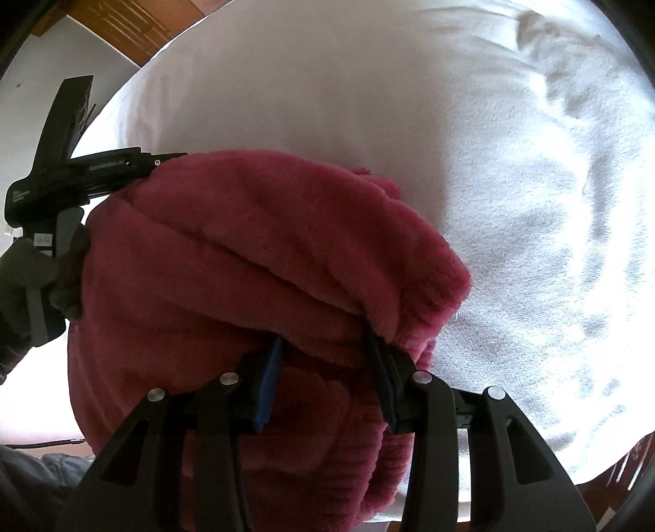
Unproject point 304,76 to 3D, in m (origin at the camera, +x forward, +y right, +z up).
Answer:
(0.165, -0.015, 0.160)

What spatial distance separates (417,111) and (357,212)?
104mm

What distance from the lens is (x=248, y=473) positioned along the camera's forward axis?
0.285 ft

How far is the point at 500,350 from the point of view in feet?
0.359

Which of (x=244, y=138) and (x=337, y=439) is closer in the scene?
(x=337, y=439)

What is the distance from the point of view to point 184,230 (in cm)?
10.7

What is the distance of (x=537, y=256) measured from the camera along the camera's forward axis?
106 millimetres

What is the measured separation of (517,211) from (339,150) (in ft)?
0.384

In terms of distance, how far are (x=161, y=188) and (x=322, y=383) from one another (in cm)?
12.9

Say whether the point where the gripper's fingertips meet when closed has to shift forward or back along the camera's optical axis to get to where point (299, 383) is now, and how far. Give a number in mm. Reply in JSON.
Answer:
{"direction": "back", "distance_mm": 29}

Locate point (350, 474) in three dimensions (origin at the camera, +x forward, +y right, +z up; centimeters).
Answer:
(8.3, 1.2, -8.8)

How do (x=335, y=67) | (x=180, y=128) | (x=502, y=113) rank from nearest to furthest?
(x=502, y=113) < (x=335, y=67) < (x=180, y=128)

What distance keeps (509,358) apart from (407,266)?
0.287 feet

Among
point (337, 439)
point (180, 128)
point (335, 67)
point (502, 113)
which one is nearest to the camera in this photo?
point (337, 439)

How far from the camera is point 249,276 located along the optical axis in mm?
102

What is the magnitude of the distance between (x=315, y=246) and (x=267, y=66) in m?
0.202

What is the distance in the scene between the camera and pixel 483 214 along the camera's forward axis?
0.393ft

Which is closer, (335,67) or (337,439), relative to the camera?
(337,439)

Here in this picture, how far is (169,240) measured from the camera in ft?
0.347

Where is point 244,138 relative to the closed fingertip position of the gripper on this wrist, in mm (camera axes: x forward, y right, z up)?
(49, -64, 142)

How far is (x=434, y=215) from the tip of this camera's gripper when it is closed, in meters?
0.091

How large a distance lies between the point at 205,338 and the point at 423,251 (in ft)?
0.328

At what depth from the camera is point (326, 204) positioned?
0.328 ft

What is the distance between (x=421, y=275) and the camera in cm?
9.2

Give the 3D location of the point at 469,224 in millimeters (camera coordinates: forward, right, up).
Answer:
(122, 81, 26)

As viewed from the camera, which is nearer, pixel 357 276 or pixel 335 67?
pixel 357 276

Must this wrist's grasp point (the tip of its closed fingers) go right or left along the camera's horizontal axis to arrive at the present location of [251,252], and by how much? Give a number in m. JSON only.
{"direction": "left", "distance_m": 0.030}
